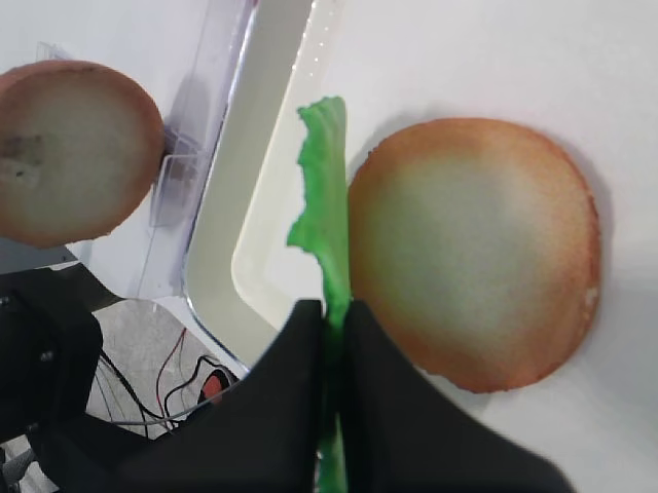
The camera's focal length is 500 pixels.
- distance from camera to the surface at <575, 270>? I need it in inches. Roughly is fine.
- 6 in from the camera.
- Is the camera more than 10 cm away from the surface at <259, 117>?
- yes
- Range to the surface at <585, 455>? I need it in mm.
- 180 mm, roughly.
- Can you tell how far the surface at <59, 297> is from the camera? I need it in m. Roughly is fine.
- About 0.39 m from the camera.
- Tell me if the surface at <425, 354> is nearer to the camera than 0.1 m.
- no
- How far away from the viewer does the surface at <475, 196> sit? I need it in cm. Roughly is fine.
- Approximately 17 cm.
